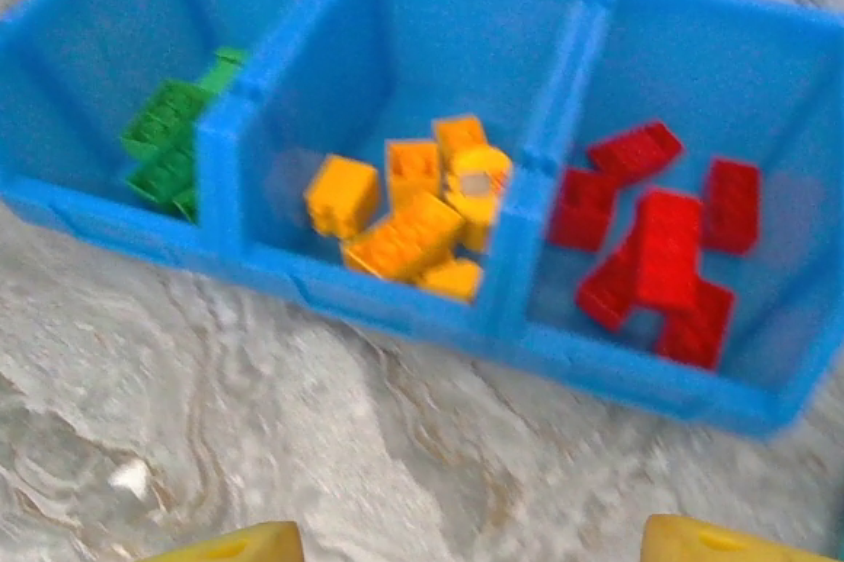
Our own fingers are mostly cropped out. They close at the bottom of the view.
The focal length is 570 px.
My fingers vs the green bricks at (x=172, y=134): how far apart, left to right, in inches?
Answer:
7.9 to the left
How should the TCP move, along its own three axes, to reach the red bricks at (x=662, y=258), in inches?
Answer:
4.1 to the right, 0.8 down and 8.6 forward
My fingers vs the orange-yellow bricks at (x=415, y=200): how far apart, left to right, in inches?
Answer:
1.2 to the left
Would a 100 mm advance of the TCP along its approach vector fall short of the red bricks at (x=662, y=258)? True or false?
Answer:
True.
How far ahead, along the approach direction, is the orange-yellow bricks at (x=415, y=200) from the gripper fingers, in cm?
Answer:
27.1
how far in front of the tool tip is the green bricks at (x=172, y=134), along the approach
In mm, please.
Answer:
337
